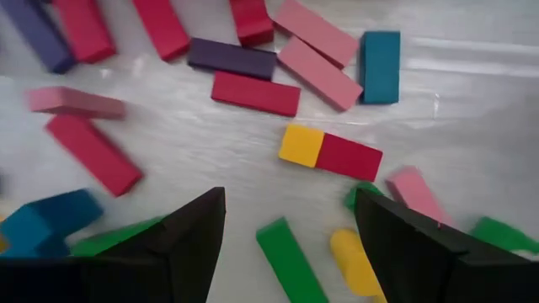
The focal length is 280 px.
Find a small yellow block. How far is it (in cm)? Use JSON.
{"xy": [304, 138], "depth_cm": 22.1}
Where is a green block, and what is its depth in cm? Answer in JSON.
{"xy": [275, 239], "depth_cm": 24.3}
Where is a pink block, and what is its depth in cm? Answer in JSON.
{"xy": [335, 87], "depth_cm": 23.2}
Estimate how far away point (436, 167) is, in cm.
24.6
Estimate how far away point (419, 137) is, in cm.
24.5
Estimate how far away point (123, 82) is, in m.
0.255
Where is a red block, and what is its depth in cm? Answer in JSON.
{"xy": [246, 92], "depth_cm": 23.6}
